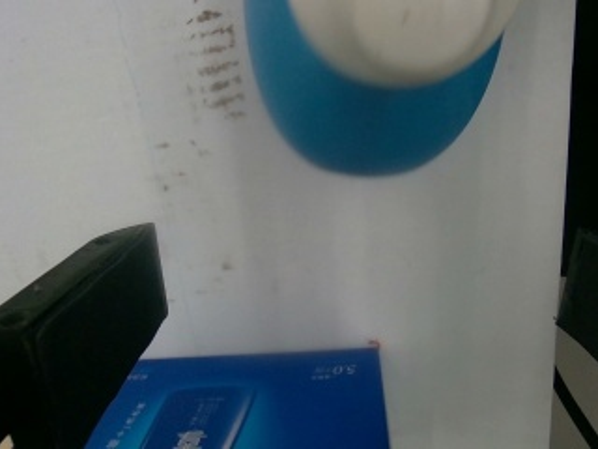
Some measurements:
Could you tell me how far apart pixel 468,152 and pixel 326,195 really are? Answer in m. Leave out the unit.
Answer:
0.105
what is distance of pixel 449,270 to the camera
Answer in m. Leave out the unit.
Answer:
0.305
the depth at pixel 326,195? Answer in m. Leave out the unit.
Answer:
0.299
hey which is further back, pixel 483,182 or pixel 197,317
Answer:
pixel 197,317
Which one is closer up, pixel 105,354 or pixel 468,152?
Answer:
pixel 105,354
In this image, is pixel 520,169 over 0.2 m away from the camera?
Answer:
Yes
